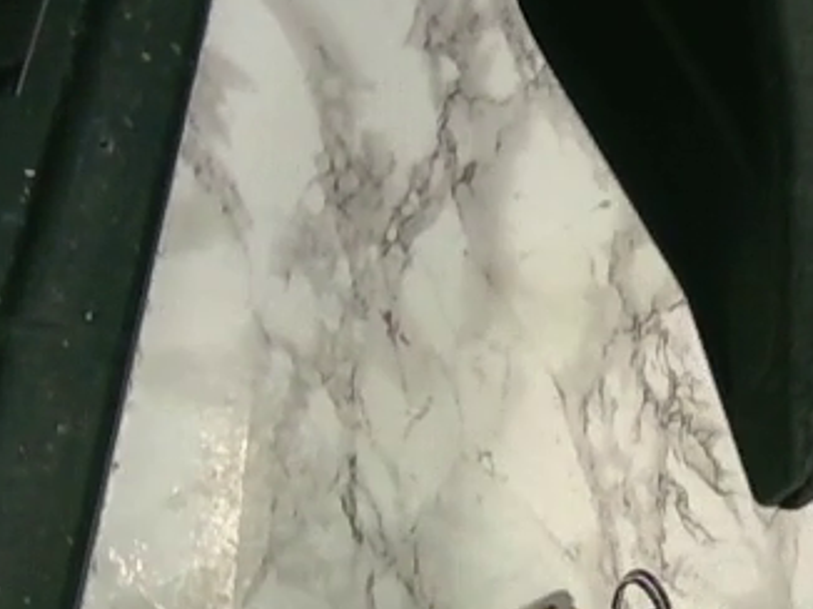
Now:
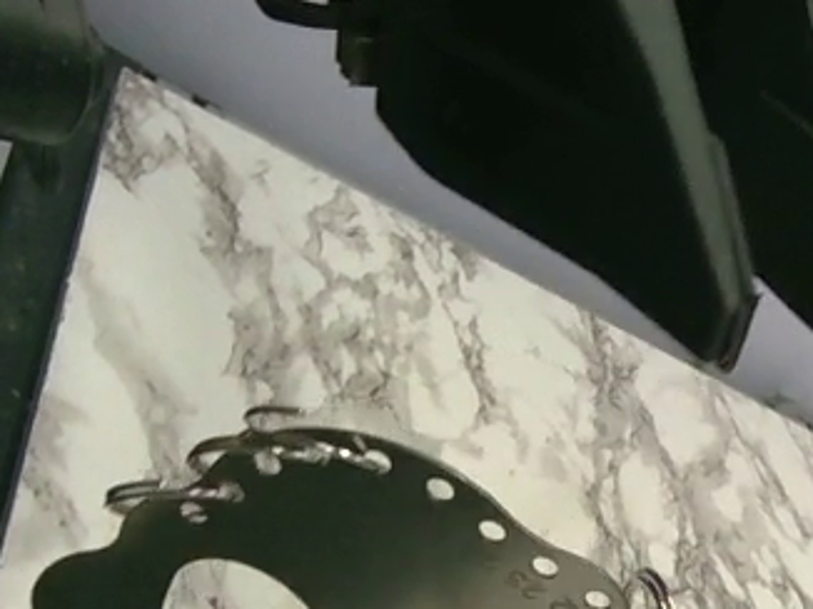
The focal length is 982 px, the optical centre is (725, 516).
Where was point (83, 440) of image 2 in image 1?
[249, 112]
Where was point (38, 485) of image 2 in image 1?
[200, 162]
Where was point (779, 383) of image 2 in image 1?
out of view
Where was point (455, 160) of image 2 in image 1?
moved
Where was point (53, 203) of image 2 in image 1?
out of view
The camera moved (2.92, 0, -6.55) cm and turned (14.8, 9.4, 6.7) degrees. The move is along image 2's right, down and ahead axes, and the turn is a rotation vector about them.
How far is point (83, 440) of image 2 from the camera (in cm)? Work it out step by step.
In image 1: (249, 112)
Lens distortion: too large to triangulate
Depth by eye ≈ 39.5 cm
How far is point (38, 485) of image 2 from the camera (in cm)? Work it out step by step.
In image 1: (200, 162)
Lens distortion: too large to triangulate
Depth by eye ≈ 36.9 cm
